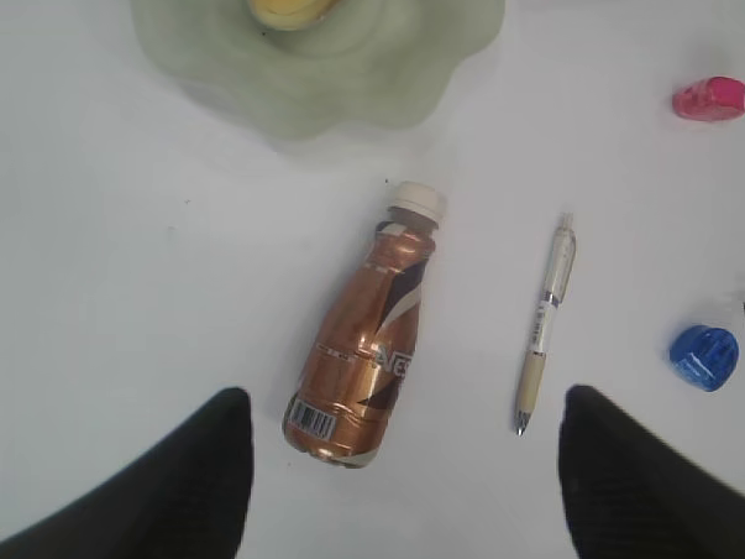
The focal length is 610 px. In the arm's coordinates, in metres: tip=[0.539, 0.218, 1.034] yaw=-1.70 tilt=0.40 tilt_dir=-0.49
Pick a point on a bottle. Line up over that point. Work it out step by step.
Bottle: pixel (341, 405)
Where the gripper would land: (343, 329)
Error right in the image ≈ -0.001 m
Error up in the image ≈ -0.039 m
Image right, in the arm's axes = (cos(yaw), sin(yaw)) = (cos(-1.70), sin(-1.70)) = (-0.129, -0.992)
Image up, in the arm's axes = (-sin(yaw), cos(yaw)) = (0.992, -0.129)
Move = error right · image right + error up · image up = -0.001 · (-0.129, -0.992) + (-0.039) · (0.992, -0.129) = (-0.039, 0.006) m
Target = tip + move = (0.539, 0.218) + (-0.039, 0.006) = (0.500, 0.224) m
Distance to move = √((-0.039)² + 0.006²) = 0.039 m
Lined up already (within 0.02 m)? 0.039 ≥ 0.02, so no
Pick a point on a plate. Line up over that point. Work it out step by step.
Plate: pixel (377, 62)
Where the gripper would land: (343, 329)
Error right in the image ≈ 0.023 m
Error up in the image ≈ 0.165 m
Image right, in the arm's axes = (cos(yaw), sin(yaw)) = (cos(-1.70), sin(-1.70)) = (-0.129, -0.992)
Image up, in the arm's axes = (-sin(yaw), cos(yaw)) = (0.992, -0.129)
Move = error right · image right + error up · image up = 0.023 · (-0.129, -0.992) + 0.165 · (0.992, -0.129) = (0.161, -0.044) m
Target = tip + move = (0.539, 0.218) + (0.161, -0.044) = (0.700, 0.174) m
Distance to move = √(0.161² + (-0.044)²) = 0.167 m
Lined up already (within 0.02 m)? 0.167 ≥ 0.02, so no
